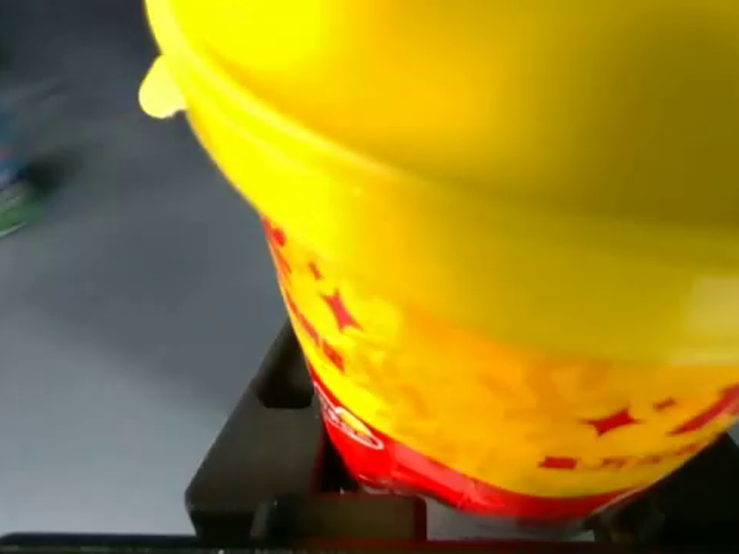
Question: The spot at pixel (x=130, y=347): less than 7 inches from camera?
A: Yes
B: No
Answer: B

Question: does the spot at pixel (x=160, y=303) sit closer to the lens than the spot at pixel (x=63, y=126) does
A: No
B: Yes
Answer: B

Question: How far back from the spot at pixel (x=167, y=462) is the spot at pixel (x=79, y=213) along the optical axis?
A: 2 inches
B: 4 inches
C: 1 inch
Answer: B

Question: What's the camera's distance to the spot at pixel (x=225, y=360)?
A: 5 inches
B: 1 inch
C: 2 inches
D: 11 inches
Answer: D

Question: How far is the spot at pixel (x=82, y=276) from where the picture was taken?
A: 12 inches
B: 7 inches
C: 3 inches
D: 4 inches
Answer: A

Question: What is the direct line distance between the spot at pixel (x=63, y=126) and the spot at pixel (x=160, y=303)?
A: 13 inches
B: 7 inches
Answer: B

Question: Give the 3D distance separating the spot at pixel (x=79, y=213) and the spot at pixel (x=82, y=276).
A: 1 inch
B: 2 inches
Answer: B

